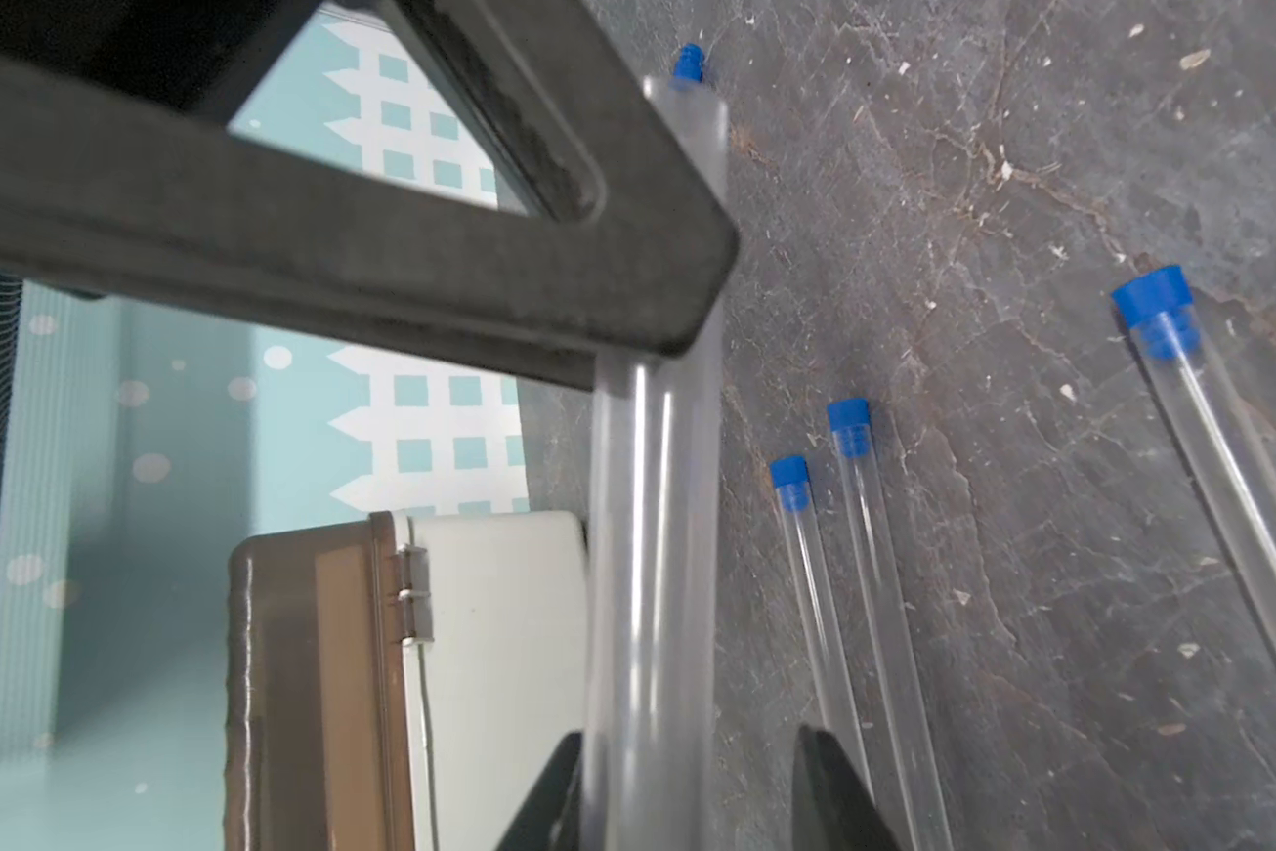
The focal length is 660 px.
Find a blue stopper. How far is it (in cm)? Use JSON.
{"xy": [1156, 299], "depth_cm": 17.0}
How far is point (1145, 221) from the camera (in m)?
0.183
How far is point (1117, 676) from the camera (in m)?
0.187
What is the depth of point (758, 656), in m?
0.321
